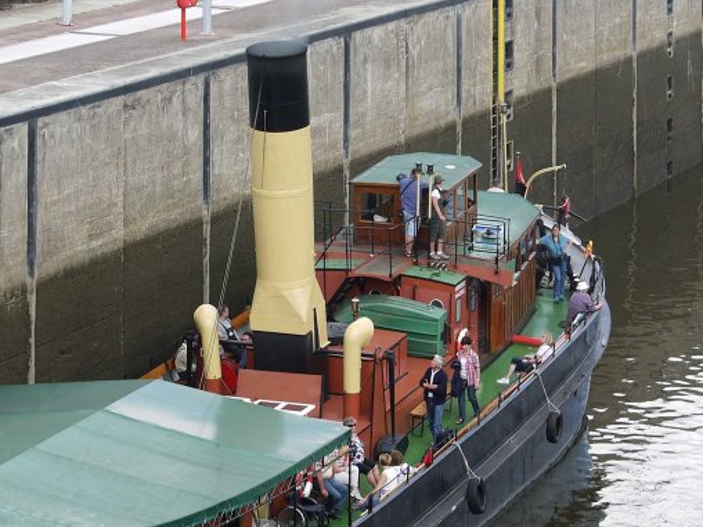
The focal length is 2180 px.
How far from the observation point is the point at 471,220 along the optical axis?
35784 mm

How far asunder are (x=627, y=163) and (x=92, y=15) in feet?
51.1

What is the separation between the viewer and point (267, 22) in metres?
44.9

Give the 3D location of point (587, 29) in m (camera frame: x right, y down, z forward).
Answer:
(5.73, -5.69, 53.41)

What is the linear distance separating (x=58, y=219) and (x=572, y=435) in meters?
9.62

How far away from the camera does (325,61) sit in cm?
4131

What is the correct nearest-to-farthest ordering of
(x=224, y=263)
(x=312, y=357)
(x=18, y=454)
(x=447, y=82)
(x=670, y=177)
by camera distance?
(x=18, y=454) < (x=312, y=357) < (x=224, y=263) < (x=447, y=82) < (x=670, y=177)

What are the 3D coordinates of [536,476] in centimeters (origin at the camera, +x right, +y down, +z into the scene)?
(296, 342, 3505)

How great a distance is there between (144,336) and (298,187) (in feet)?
18.7

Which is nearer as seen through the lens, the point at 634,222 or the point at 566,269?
the point at 566,269

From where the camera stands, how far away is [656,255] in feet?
164

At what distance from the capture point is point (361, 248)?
35.1 m

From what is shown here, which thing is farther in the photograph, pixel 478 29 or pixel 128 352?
pixel 478 29

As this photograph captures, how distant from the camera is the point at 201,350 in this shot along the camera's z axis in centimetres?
3127

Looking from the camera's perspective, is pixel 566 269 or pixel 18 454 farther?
pixel 566 269

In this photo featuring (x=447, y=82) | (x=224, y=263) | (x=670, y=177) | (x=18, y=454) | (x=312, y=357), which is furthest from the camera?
(x=670, y=177)

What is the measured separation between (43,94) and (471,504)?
952 cm

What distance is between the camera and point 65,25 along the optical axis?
1761 inches

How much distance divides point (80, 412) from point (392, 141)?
18.4 m

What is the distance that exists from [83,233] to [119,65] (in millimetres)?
6051

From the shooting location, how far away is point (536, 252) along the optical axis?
38745mm

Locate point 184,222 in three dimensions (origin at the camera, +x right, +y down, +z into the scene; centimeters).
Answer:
(-282, -70, 3668)

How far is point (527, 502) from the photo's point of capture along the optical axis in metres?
34.6
